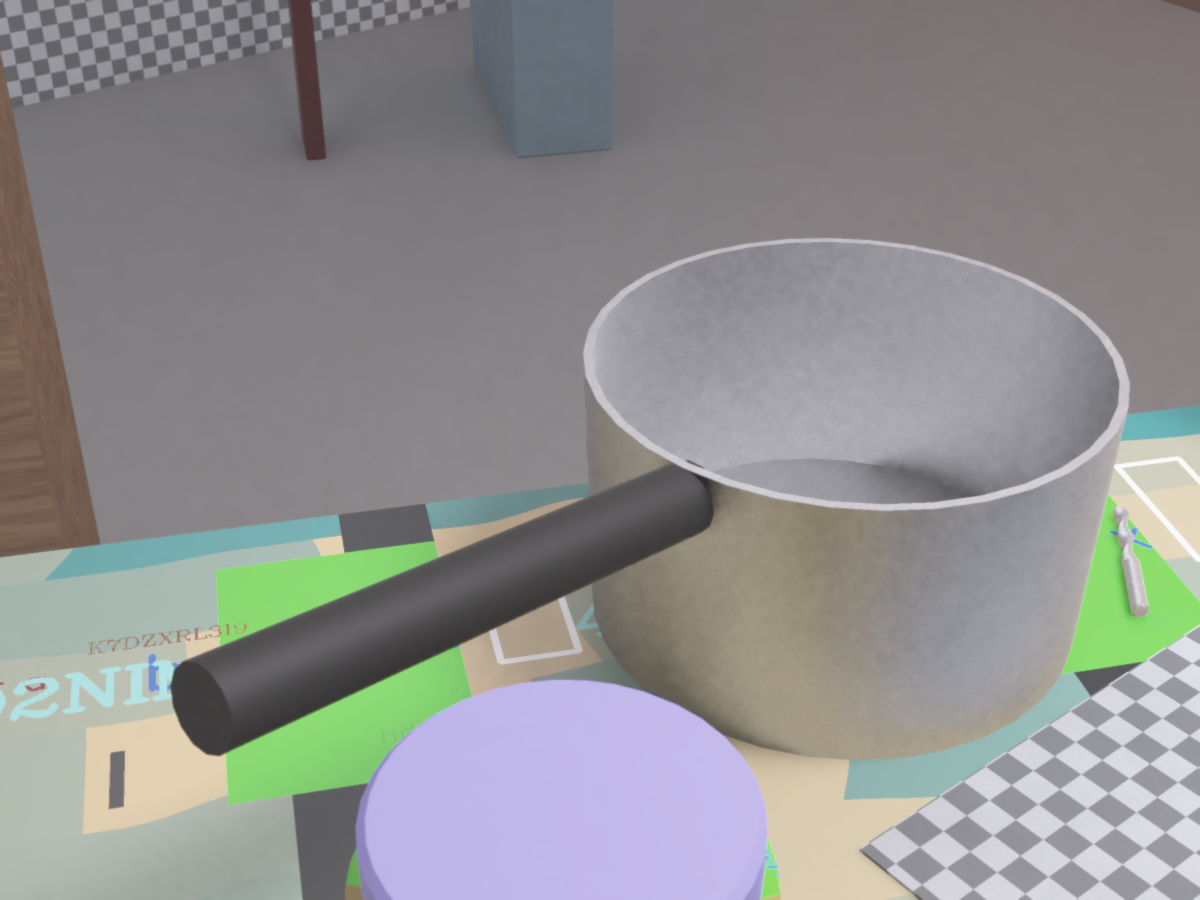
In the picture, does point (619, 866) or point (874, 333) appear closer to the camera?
point (619, 866)

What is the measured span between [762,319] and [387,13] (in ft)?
9.90

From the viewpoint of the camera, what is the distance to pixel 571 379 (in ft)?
7.39

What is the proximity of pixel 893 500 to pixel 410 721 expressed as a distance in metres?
0.20

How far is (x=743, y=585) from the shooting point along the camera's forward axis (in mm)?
482

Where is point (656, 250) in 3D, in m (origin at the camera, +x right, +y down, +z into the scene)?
(0.088, -0.310, 2.581)

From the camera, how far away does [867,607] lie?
47.4 cm

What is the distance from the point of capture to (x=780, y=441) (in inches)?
25.09

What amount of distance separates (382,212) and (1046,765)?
90.46 inches

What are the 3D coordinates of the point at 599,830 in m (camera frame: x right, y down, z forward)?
(0.000, 0.075, 0.328)

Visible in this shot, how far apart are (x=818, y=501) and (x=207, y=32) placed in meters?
3.02

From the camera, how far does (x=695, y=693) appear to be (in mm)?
516

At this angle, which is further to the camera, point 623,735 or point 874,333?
point 874,333

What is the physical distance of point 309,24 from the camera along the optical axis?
108.08 inches

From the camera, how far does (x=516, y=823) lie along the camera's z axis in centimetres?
33.0

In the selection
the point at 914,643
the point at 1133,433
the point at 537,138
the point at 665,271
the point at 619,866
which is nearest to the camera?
the point at 619,866

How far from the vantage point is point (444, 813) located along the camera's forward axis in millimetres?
332

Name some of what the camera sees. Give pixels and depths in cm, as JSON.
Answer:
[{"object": "pot", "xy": [764, 568], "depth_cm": 47.5}]
